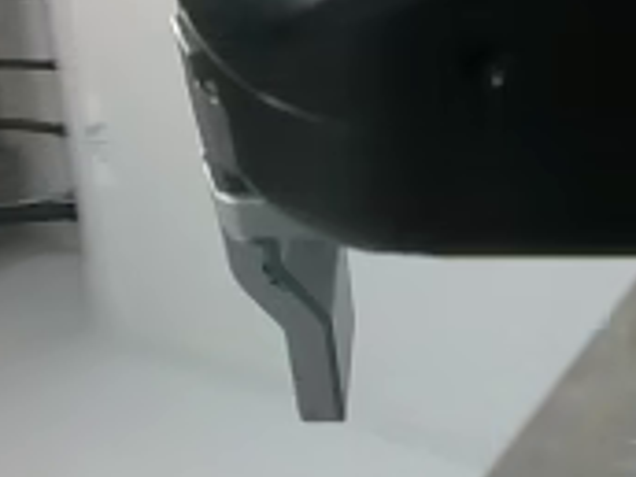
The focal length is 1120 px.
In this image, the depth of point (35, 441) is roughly 168.5 cm.
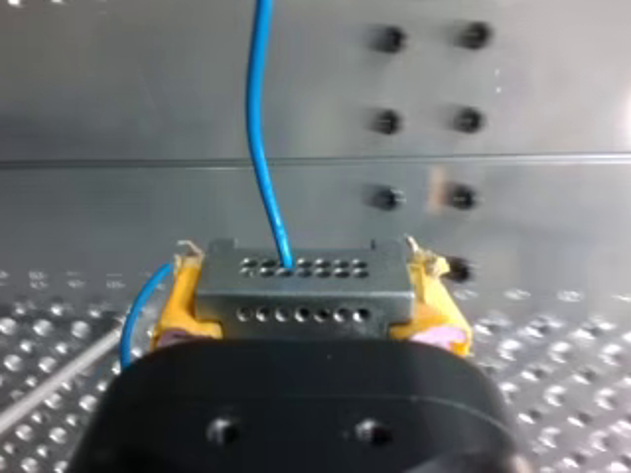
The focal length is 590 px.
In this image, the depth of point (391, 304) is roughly 11.8 cm.
